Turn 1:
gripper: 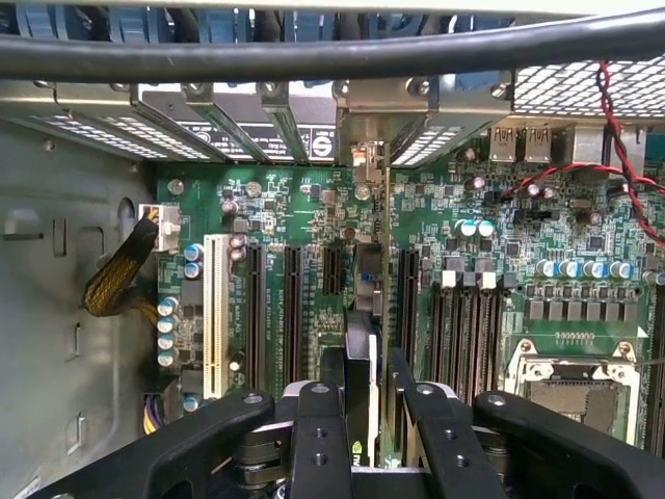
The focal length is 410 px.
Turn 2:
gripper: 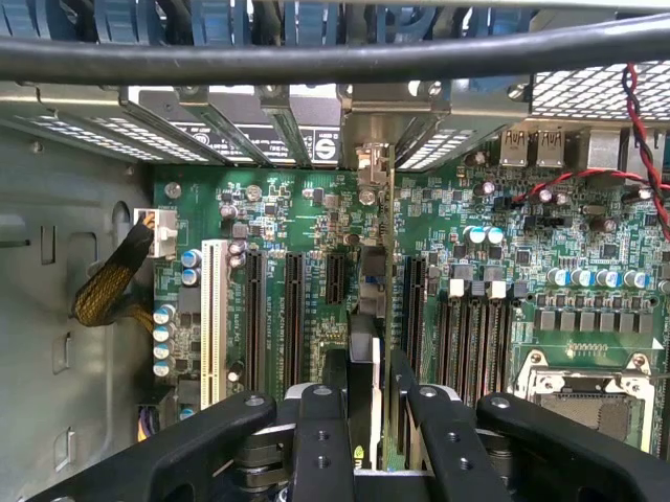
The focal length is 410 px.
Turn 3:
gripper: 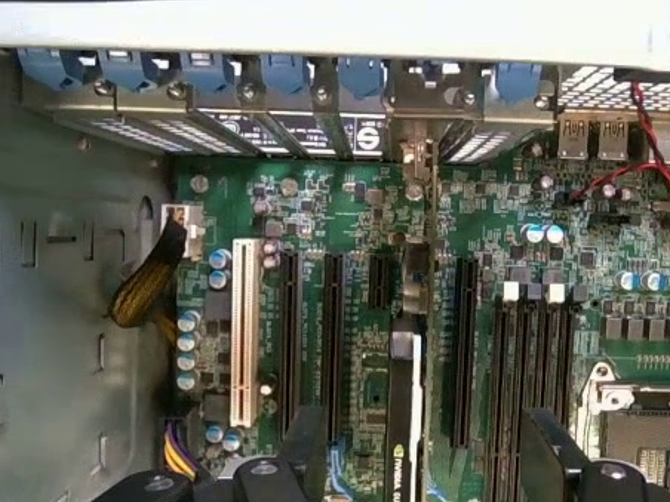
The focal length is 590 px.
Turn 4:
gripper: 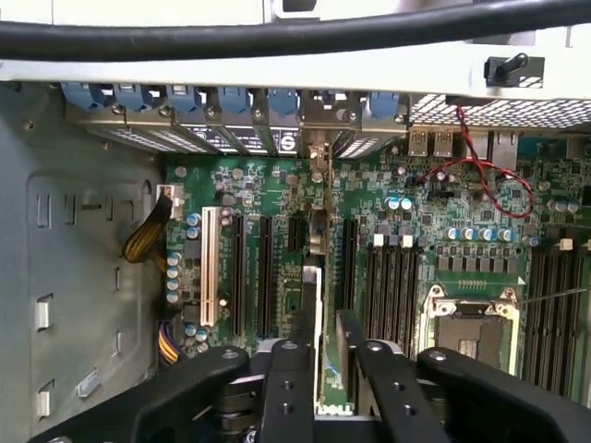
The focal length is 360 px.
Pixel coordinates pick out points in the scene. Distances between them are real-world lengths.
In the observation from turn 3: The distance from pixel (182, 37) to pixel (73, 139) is 0.096m.
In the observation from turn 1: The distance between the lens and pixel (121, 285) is 0.155m.
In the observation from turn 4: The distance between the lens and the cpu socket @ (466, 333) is 0.275m.
